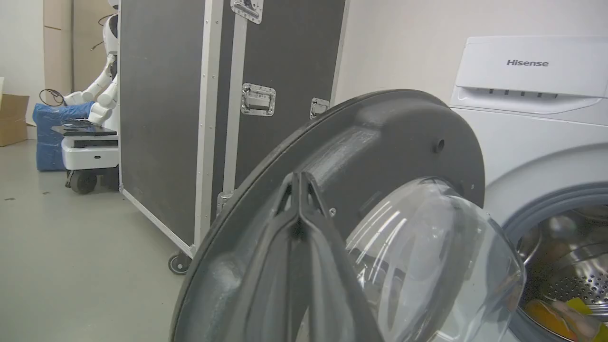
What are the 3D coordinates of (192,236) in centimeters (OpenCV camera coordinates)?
(-37.5, 24.3, 79.0)

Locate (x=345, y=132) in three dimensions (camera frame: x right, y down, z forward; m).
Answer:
(0.033, -0.025, 0.174)

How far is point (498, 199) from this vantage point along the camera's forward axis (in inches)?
16.17

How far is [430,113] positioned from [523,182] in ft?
1.09

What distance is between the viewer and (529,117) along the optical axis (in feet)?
1.18

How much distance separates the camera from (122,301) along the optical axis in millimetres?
782

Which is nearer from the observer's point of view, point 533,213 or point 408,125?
point 408,125

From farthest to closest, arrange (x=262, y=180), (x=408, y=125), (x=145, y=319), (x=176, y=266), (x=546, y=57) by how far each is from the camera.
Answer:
1. (x=176, y=266)
2. (x=145, y=319)
3. (x=546, y=57)
4. (x=408, y=125)
5. (x=262, y=180)

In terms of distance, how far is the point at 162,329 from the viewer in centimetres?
69.4

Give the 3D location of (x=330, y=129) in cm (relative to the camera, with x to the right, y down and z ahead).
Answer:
(2.1, -2.6, 16.9)

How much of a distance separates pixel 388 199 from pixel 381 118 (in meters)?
0.07

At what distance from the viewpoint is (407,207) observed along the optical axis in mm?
193

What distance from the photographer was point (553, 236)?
0.38 metres

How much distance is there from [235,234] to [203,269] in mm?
30

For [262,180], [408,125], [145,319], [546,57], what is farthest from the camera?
[145,319]

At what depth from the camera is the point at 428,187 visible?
212 mm

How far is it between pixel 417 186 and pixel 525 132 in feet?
1.04

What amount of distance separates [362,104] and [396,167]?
59 mm

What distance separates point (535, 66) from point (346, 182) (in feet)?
1.40

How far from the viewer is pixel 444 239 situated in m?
0.20

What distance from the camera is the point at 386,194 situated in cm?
18.9

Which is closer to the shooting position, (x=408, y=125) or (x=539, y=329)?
(x=408, y=125)
